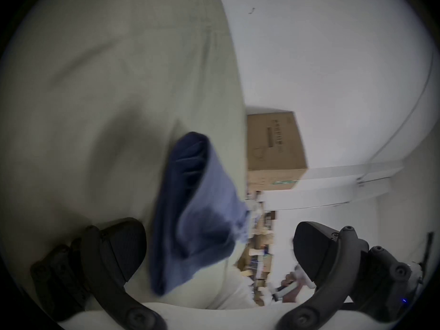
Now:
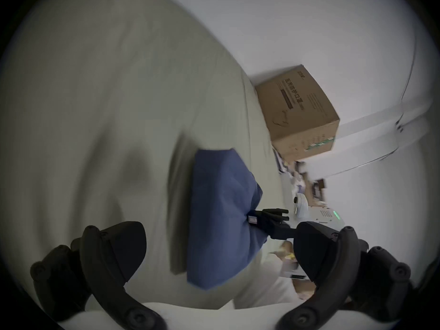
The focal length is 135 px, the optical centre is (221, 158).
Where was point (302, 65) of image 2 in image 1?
[292, 112]
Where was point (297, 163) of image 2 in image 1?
[257, 192]
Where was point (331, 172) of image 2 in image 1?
[285, 207]
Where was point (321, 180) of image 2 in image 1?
[273, 212]
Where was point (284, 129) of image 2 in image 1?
[260, 163]
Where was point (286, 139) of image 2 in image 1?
[259, 172]
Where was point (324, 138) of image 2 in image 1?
[290, 179]
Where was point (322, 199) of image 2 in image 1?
[271, 228]
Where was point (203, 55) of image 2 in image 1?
[230, 84]
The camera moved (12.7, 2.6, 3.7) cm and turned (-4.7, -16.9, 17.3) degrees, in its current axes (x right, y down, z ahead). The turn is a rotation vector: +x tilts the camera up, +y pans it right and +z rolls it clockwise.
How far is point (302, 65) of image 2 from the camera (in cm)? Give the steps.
In image 1: (292, 112)
Lens distortion: too large to triangulate
Depth by eye ≈ 84.2 cm
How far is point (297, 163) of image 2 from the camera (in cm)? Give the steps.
In image 1: (257, 192)
Lens distortion: too large to triangulate
Depth by eye ≈ 169.9 cm
